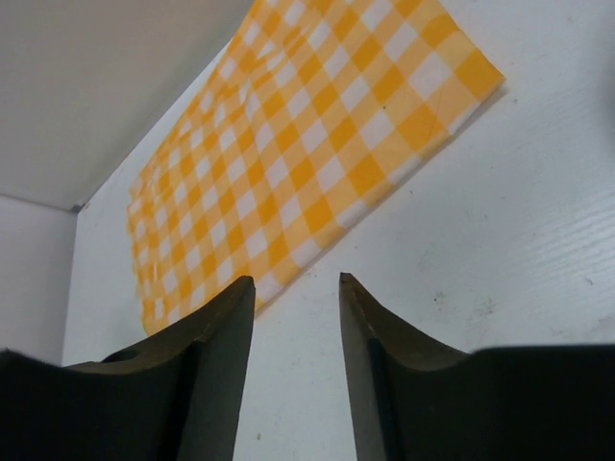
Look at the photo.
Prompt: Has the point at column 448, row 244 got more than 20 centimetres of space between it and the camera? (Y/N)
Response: Y

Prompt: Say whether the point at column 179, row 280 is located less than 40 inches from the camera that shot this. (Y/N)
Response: Y

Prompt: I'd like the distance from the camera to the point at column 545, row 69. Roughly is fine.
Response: 23 centimetres

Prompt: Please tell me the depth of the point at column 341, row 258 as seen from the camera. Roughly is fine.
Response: 30 centimetres

